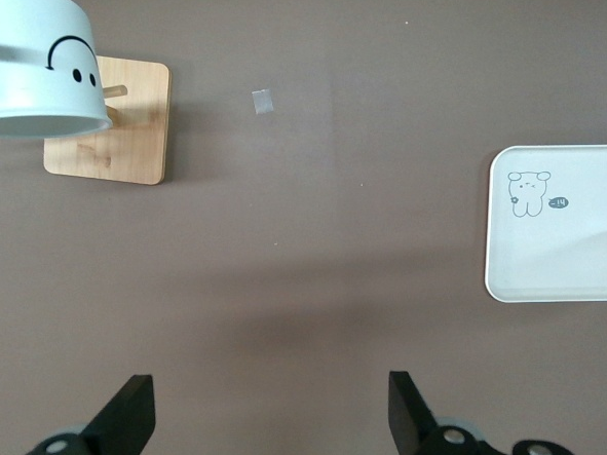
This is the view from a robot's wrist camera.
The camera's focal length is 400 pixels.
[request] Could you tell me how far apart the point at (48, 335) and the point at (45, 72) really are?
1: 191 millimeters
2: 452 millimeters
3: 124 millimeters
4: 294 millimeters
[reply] 2: 452 millimeters
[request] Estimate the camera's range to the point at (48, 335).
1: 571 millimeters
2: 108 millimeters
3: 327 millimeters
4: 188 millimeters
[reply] 1: 571 millimeters
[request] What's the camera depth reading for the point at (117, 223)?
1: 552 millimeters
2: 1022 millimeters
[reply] 1: 552 millimeters
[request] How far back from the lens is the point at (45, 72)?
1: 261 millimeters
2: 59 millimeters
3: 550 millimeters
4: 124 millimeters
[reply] 1: 261 millimeters
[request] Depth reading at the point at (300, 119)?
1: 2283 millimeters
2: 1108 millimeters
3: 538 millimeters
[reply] 3: 538 millimeters
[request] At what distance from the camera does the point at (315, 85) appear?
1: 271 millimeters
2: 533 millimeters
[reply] 2: 533 millimeters
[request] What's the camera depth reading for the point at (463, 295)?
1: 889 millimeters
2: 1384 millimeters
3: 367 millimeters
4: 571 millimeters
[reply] 4: 571 millimeters
